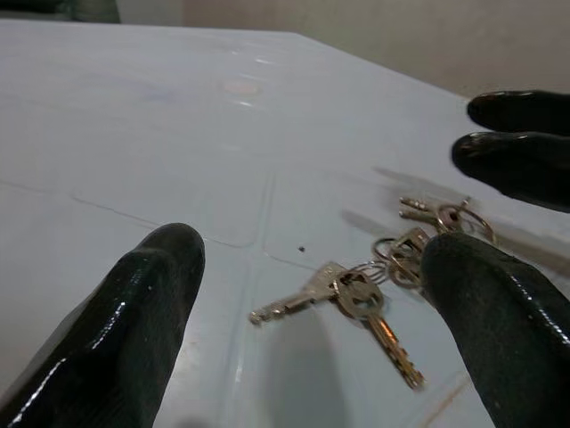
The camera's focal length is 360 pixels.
Input: What is the depth value of the spot at 24,185? Reply in plain English.
Output: 20.2cm, roughly.
Input: What distance separates the spot at 546,243 from the spot at 304,107? Reply in plain English.
Output: Best guess: 25.2cm.
Input: Tell which is farther away: the spot at 356,385 or the spot at 424,209. Reply in plain English.
Output: That's the spot at 424,209.
Input: Let me know the depth of the spot at 311,236. Reply in plain English.
Output: Close to 19.5cm.
Input: farther from camera: the spot at 74,111 or the spot at 546,243? Reply in plain English.
Output: I'd go with the spot at 74,111.
Input: Estimate the camera's range to the spot at 304,107. Reply in plain English.
Output: 38.2cm.
